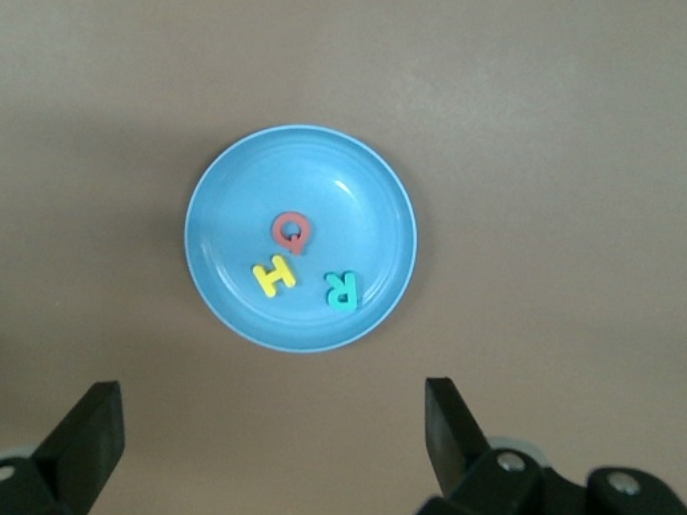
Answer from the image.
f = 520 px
I'm curious how wide the blue plate is. Answer in cm. Roughly is fine. Answer in JSON.
=> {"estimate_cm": 20}
